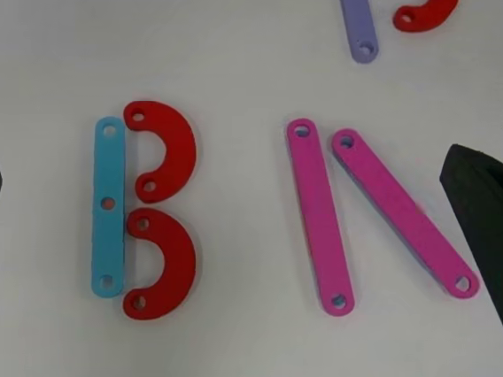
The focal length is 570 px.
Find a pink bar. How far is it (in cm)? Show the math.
Pixel: (438, 256)
Edges: (336, 134), (471, 295)
Size in pixels = √((471 − 336)² + (295 − 134)²) = 210 px
Actual size ≈ 13.1 cm
Depth = focal length × actual size ÷ size in pixels = 570 × 13.1 ÷ 210 = 35.6 cm
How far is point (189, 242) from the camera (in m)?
0.367
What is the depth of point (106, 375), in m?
0.351
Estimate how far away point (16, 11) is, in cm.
43.8
